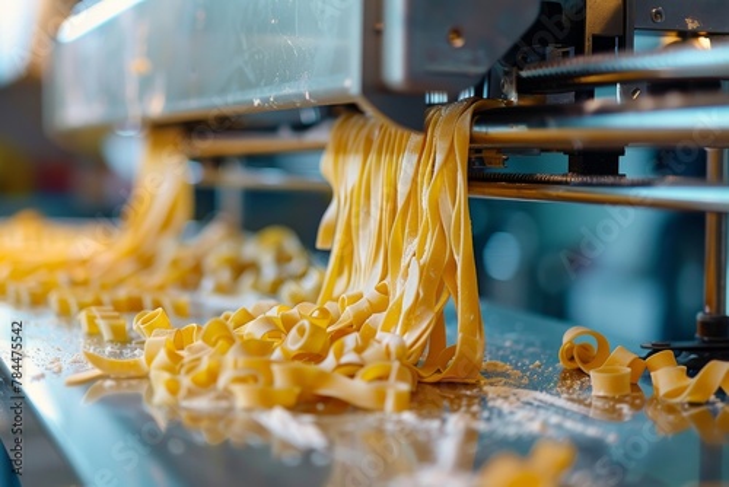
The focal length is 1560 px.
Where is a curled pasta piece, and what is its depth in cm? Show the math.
Pixel: (117, 365)
Edge pixels: (86, 359), (147, 371)
Size in pixels = √((147 − 86)² + (371 − 359)²) = 62 px
Actual size ≈ 2.4 cm
Depth = focal length × actual size / size in pixels = 1560 × 2.4 / 62 = 60.4 cm
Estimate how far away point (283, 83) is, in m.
0.650
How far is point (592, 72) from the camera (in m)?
0.566
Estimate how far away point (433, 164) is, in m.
0.602
